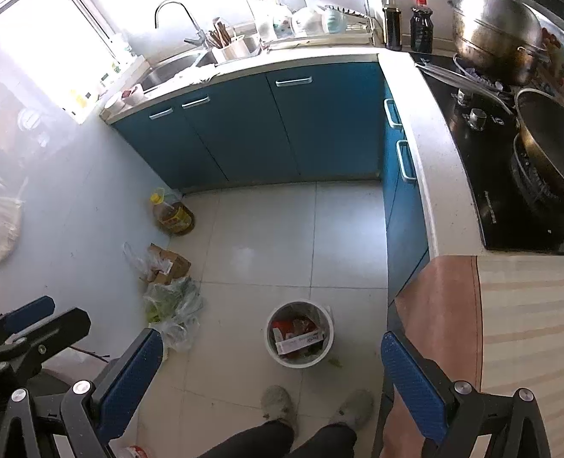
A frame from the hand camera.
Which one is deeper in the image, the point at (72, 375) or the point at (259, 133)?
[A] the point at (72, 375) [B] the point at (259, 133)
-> [B]
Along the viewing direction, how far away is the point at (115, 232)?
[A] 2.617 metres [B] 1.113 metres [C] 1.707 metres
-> [B]
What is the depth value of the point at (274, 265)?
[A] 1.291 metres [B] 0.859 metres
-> [A]
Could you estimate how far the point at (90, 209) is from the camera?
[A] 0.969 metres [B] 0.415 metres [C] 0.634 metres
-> [A]
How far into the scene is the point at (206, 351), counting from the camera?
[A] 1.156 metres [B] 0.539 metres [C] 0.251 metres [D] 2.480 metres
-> [A]
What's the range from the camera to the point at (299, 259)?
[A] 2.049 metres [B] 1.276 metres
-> [B]
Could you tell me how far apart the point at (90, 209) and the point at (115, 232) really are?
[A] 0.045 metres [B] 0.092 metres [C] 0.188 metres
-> [C]
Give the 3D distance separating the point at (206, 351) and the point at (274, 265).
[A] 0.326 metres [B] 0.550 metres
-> [B]
